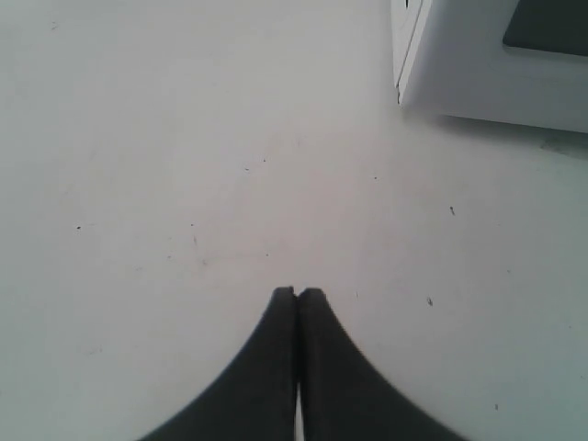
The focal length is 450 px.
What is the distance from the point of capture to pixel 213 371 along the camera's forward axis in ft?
0.720

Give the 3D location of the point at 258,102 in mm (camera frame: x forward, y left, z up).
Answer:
(374, 28, 81)

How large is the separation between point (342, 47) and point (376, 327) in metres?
0.299

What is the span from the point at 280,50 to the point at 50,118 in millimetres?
209

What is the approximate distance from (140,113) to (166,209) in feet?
0.342

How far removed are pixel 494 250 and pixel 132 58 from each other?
331 millimetres

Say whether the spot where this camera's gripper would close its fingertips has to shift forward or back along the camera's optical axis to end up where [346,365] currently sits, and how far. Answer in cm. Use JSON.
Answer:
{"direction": "back", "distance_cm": 4.0}

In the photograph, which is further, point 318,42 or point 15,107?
point 318,42

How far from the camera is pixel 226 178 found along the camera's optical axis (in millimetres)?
311

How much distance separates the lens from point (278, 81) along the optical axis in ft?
1.305

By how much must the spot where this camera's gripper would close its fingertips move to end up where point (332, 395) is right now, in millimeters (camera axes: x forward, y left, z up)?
(-49, -4, 2)

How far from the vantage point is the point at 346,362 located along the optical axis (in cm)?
8.1

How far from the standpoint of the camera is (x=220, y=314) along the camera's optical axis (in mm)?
241

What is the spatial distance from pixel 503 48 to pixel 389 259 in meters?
0.165

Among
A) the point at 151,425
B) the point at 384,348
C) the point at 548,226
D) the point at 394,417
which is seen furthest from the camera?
the point at 548,226

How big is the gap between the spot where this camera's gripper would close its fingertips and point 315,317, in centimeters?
2.3

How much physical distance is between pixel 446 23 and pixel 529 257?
16.0cm

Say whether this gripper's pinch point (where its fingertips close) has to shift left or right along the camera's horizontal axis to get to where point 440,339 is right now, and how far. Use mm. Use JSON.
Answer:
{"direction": "right", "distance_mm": 77}

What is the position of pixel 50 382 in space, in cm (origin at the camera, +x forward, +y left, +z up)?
(21.0, 11.1, -8.4)

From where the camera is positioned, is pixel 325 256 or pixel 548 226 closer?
pixel 325 256

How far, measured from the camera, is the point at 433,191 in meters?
0.321

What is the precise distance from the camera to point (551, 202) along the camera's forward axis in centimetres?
32.4

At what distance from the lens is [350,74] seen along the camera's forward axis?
0.415 m

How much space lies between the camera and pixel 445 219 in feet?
0.995

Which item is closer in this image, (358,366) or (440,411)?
(358,366)

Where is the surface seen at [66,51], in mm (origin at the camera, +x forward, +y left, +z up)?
(399, 197, 129)

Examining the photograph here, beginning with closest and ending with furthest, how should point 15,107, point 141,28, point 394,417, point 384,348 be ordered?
point 394,417
point 384,348
point 15,107
point 141,28
